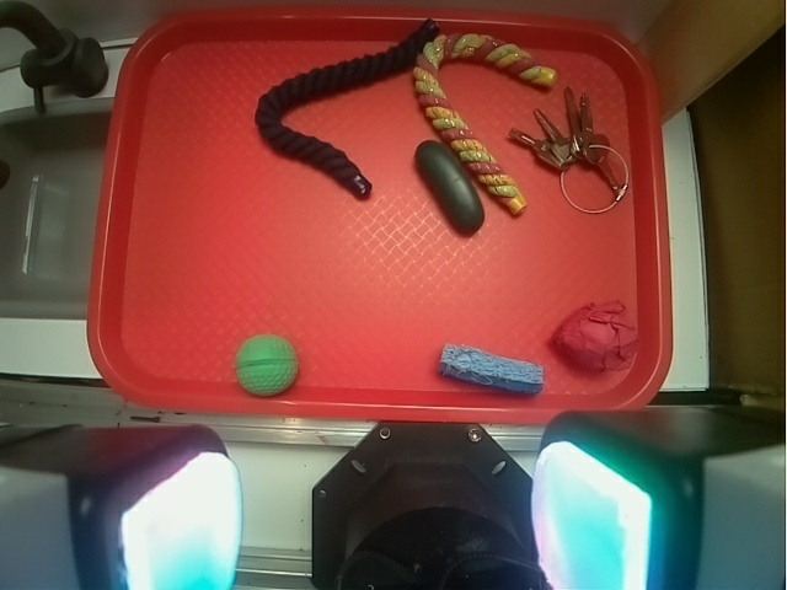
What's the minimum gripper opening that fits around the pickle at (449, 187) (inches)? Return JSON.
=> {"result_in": 1.0}
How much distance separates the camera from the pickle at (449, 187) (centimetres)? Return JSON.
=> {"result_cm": 27.5}
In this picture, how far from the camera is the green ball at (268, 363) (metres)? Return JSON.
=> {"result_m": 0.251}
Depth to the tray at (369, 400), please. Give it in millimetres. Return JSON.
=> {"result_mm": 266}
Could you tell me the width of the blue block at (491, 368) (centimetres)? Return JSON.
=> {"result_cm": 2.0}
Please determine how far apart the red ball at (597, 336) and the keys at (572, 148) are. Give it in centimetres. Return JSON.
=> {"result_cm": 13.7}
